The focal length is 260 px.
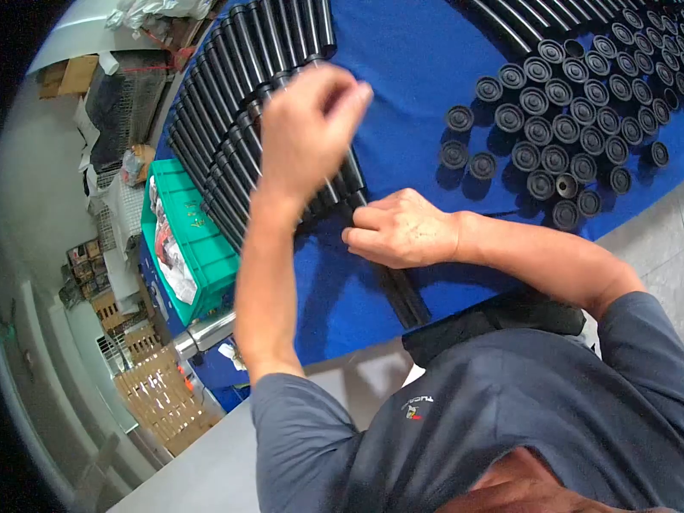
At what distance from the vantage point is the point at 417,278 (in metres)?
0.368

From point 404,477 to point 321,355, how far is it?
1.386ft

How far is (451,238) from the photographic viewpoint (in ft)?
0.897

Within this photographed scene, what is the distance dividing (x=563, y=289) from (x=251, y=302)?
1.170 feet

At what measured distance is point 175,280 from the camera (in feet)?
2.176

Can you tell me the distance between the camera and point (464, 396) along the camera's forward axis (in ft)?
0.688

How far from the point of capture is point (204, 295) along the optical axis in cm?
54.6

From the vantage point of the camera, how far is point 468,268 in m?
0.347

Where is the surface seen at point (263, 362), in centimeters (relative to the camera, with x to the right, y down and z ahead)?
(-10.0, 12.8, 29.2)

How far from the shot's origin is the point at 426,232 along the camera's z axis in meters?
0.269

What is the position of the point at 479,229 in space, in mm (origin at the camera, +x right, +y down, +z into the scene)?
(153, -31, 265)

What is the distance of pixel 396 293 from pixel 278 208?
0.238 metres

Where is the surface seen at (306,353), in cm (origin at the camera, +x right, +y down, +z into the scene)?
(-9.0, 22.9, 59.3)

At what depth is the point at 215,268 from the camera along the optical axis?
0.539 metres

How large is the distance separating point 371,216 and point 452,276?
0.529 feet

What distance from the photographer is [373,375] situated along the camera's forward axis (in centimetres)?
92.3
